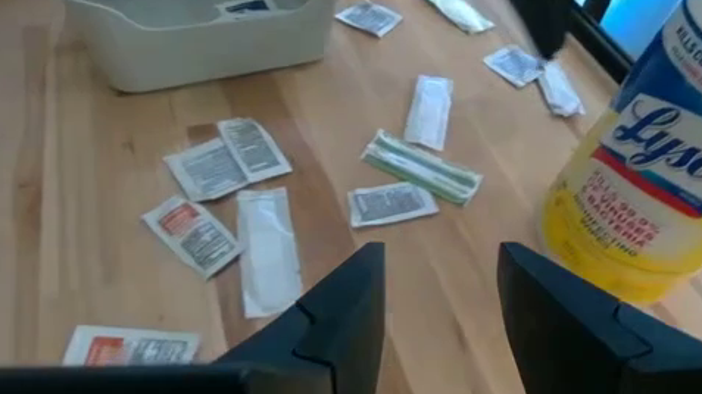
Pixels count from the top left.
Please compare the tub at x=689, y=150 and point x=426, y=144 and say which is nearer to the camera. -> the tub at x=689, y=150
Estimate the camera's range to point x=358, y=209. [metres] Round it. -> 0.33 m
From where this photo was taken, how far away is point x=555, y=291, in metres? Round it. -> 0.08 m
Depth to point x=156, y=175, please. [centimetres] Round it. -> 33 cm
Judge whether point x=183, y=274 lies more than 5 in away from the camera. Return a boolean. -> true
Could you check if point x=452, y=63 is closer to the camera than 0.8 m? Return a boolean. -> true
